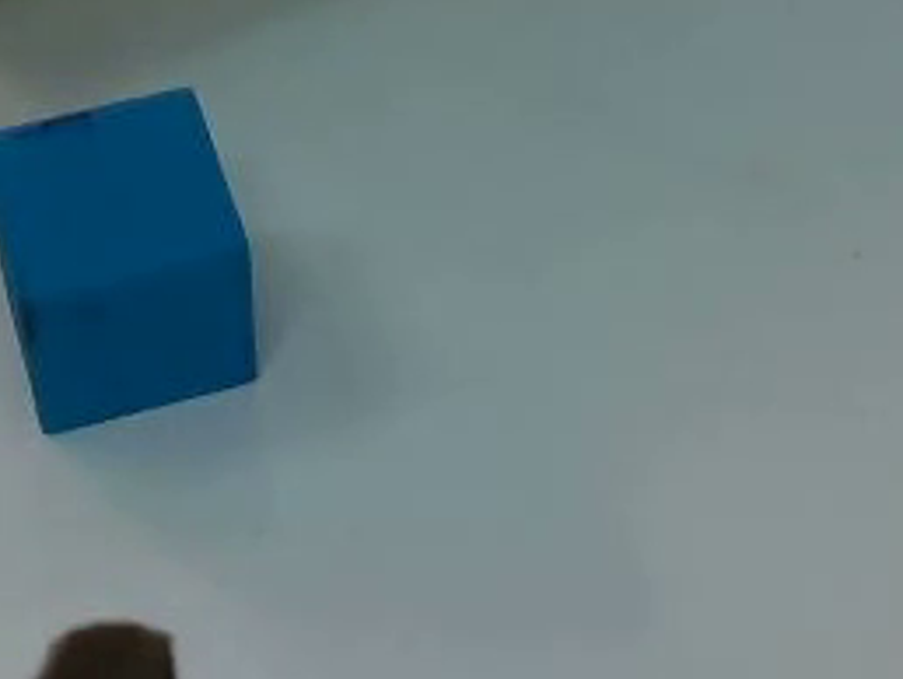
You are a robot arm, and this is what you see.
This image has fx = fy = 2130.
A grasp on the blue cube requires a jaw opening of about 2.0 in.
